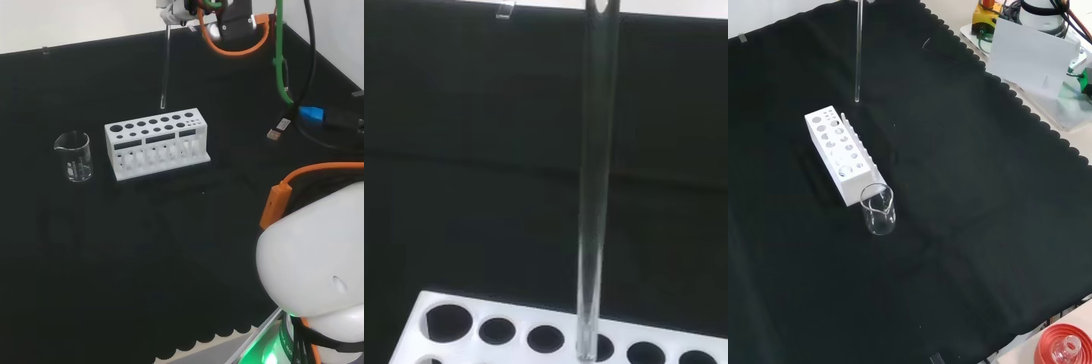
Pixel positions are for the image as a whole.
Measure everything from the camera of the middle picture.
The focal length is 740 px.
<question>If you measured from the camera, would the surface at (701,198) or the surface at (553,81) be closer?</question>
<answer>the surface at (701,198)</answer>
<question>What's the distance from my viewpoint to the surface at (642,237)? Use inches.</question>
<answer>~24.3 in</answer>
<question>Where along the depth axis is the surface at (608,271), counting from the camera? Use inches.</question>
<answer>~23.1 in</answer>
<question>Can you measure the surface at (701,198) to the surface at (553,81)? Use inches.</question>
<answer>~9.1 in</answer>
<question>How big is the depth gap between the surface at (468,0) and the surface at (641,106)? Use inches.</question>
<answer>~7.6 in</answer>
